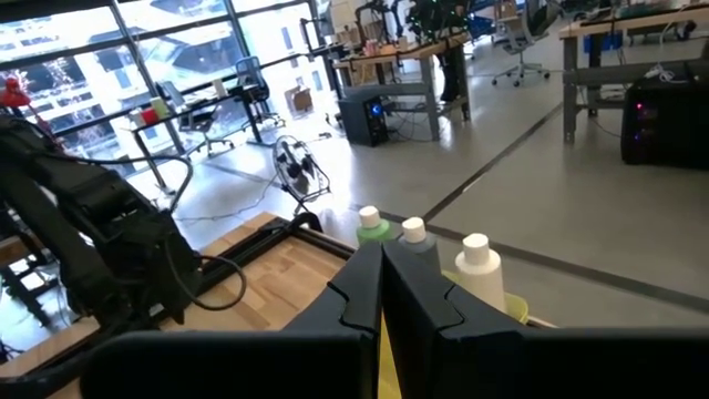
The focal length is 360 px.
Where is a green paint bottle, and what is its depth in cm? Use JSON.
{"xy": [374, 227], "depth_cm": 51.4}
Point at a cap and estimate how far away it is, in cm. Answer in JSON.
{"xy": [414, 227], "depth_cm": 45.2}
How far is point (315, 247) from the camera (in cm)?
77.1
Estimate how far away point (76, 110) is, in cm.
388.1
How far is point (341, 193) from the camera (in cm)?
294.2
